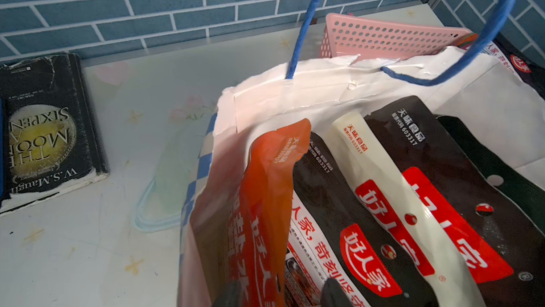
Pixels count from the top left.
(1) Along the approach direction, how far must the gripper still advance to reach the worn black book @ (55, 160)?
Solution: about 23.3 cm
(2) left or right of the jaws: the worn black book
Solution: left
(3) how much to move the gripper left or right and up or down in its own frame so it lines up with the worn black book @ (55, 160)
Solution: 31.5 cm left; 8.3 cm down
